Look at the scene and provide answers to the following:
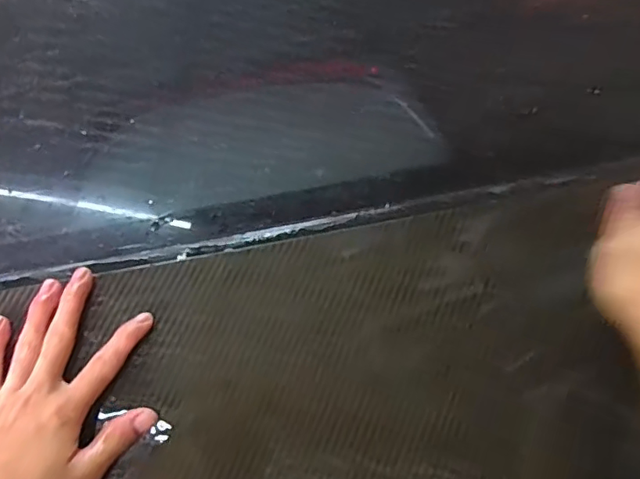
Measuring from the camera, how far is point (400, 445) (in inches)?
15.67

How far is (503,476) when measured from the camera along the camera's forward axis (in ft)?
1.328

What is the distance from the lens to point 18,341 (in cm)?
35.6

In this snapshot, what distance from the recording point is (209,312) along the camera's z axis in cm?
40.1

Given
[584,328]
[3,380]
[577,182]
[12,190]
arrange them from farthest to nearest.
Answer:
[577,182] > [584,328] > [12,190] > [3,380]

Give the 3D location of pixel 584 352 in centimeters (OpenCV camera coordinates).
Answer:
(17.8, 7.9, 43.1)

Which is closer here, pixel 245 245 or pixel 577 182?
pixel 245 245

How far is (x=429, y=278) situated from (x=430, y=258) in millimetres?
16

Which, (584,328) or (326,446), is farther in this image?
(584,328)

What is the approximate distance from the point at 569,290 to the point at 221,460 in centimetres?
27.4

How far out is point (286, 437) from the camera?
1.274 feet

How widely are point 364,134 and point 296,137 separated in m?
0.054

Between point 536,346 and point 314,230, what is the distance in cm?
17.3

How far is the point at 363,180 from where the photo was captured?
44.8 centimetres

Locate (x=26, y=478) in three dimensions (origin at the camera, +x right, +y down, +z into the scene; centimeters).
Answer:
(-17.6, 14.5, 30.4)

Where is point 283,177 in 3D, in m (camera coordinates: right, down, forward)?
(-0.031, -0.048, 0.436)

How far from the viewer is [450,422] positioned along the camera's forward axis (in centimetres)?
40.6

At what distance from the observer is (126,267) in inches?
15.92

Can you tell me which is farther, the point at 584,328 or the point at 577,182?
the point at 577,182

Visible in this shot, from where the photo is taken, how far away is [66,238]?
1.314 feet

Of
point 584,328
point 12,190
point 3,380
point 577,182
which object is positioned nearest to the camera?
point 3,380

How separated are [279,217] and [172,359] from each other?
0.452ft

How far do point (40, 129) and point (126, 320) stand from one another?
0.554 ft
